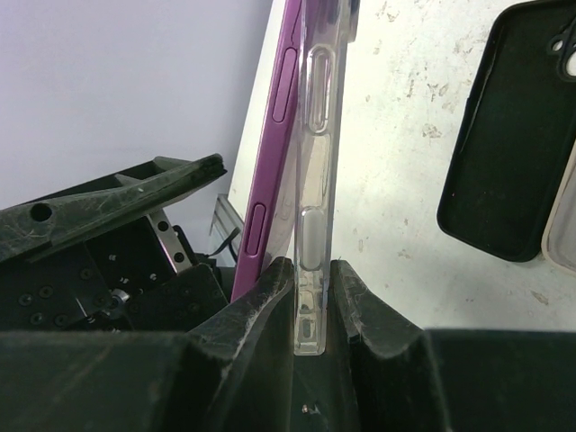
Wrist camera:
Weighing the spot at pixel (13, 319) against the spot at pixel (268, 38) for camera distance, the nearer is the spot at pixel (13, 319).
In camera coordinates, the spot at pixel (319, 193) has a depth of 0.11m.
The estimated depth of the spot at pixel (560, 33) from the camera is 0.21m.
Measured from the camera, the closer of the spot at pixel (310, 194) and the spot at pixel (38, 168) is the spot at pixel (310, 194).
Going straight from the spot at pixel (268, 38) to the spot at pixel (38, 168) covers 0.43m.
The segment joining the spot at pixel (513, 230) and the spot at pixel (319, 193) has a length of 0.17m.
